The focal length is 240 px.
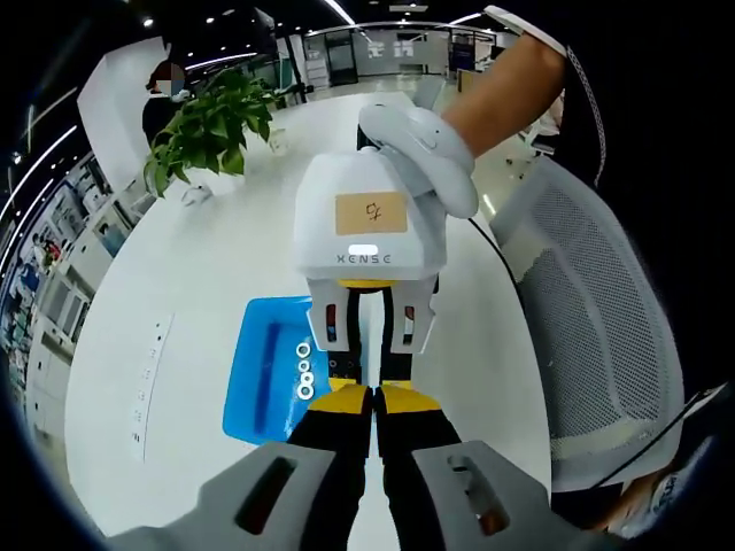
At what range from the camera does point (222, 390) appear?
0.817 feet

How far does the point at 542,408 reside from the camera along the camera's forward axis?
0.199 metres

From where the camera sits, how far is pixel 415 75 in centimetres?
452.4

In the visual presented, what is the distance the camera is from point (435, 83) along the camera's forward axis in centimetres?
79.9

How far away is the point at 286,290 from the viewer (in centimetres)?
34.1

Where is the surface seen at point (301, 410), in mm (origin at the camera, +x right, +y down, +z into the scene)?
(-79, 149, 233)

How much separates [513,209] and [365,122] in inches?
14.00

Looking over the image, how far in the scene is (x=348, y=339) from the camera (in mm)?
161

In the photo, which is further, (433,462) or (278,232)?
(278,232)

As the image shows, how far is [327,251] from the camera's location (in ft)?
0.271

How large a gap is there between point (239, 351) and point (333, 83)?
686.9cm

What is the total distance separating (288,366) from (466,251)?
29.9cm

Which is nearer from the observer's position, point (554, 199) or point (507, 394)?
point (507, 394)

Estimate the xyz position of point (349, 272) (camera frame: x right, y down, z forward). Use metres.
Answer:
(-0.008, -0.001, 0.085)

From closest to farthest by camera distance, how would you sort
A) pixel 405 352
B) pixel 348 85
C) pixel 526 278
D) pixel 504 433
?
pixel 405 352 < pixel 504 433 < pixel 526 278 < pixel 348 85

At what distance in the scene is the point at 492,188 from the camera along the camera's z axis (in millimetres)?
1713
